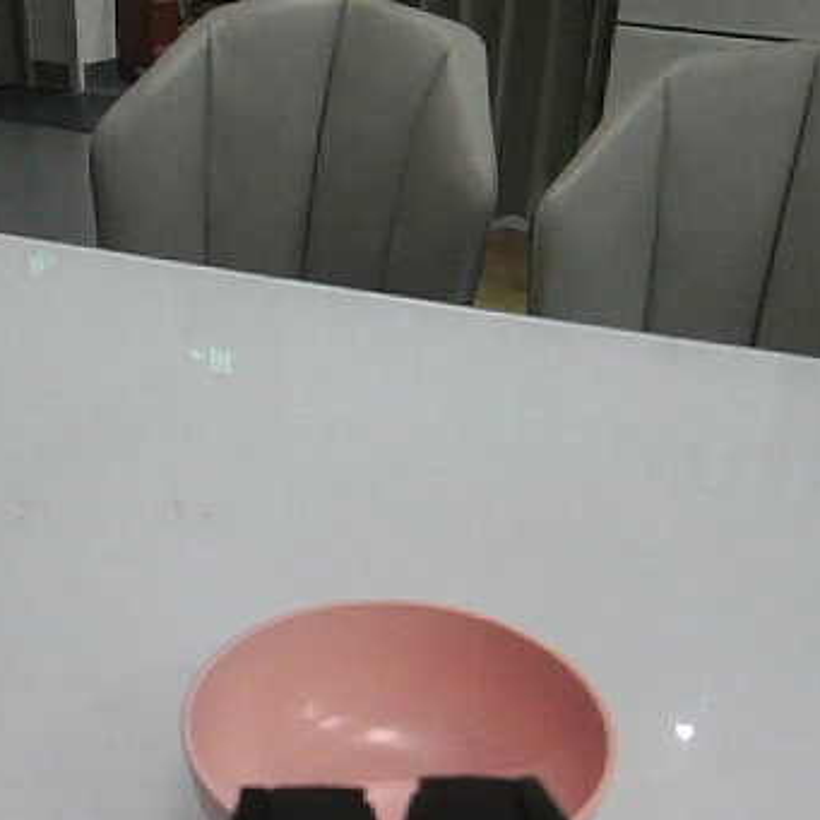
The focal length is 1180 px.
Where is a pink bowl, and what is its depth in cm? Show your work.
Location: (373, 696)
Edges: (183, 731), (609, 731)
Size in the image = 609 − 183 = 426 px
True size ≈ 13.6 cm
Distance = focal length × true size / size in the image = 1180 × 13.6 / 426 = 37.7 cm
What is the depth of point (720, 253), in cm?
125.4
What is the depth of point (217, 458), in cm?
66.0
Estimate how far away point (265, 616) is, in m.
0.521
